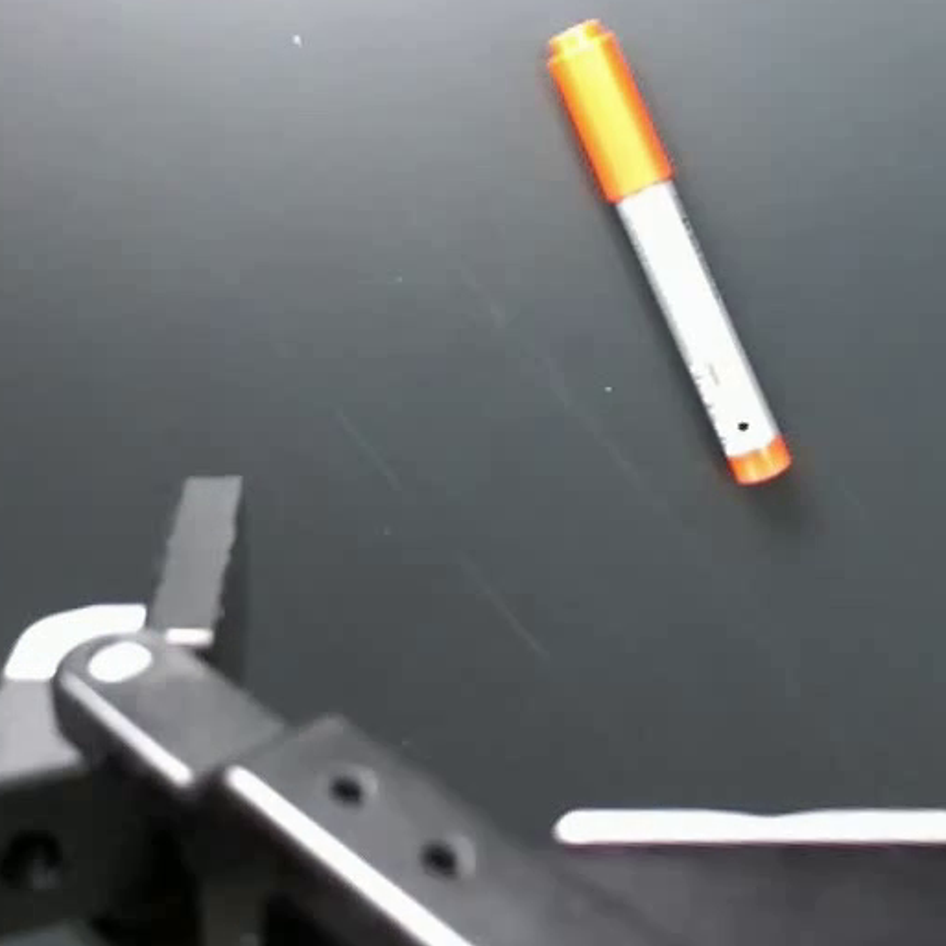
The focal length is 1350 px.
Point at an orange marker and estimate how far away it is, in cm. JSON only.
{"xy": [696, 308], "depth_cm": 38.2}
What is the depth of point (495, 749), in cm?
43.5
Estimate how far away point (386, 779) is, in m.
0.09
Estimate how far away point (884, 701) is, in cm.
41.3
